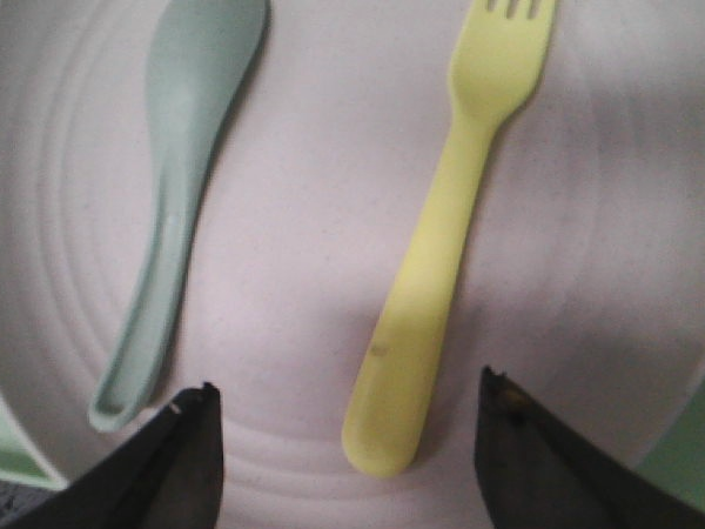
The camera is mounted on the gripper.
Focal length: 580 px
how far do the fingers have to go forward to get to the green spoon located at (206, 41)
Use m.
0.086 metres in the pointing direction.
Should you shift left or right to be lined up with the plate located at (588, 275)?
My answer: right.
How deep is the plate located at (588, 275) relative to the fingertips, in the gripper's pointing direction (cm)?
About 5.4 centimetres along the axis.
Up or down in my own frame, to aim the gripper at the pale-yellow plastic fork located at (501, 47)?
You'd move up.
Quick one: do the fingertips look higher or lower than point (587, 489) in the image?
The fingertips are higher in the image.
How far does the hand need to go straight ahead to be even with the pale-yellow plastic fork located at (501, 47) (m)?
0.079 metres ahead.
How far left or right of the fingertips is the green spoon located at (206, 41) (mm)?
42 millimetres to the left.
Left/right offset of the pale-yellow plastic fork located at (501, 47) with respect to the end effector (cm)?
Looks like 4.4 centimetres to the right.
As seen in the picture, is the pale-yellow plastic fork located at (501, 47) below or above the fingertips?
The pale-yellow plastic fork located at (501, 47) appears above the fingertips in the picture.
